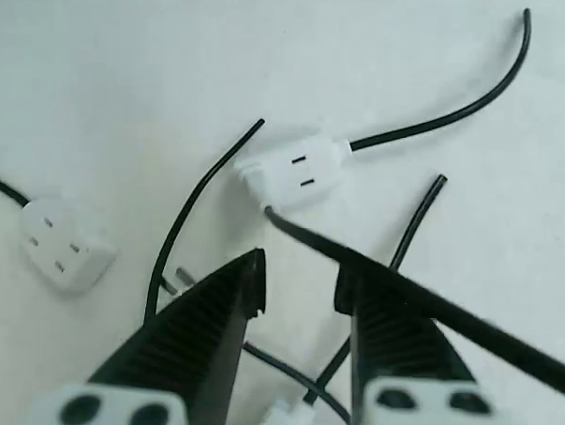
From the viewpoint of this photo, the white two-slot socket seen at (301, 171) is 193 mm away.
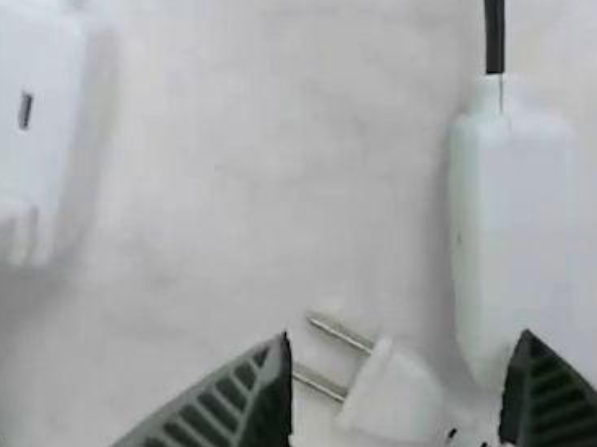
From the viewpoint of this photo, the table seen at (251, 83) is 161 mm away.
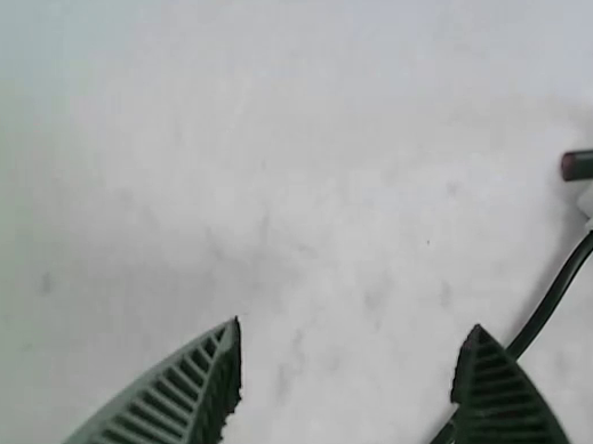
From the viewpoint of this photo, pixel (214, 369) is 102 mm away.
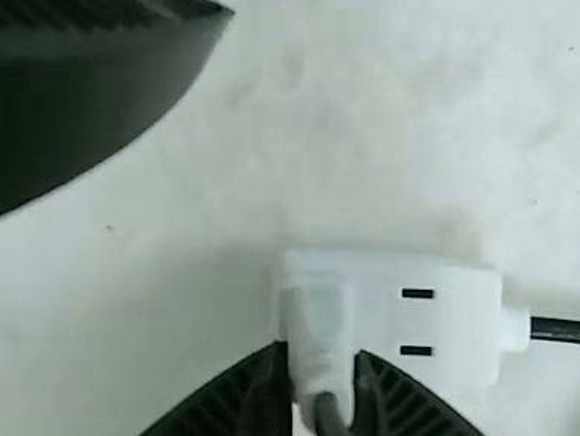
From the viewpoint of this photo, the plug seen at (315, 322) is 121 mm away.
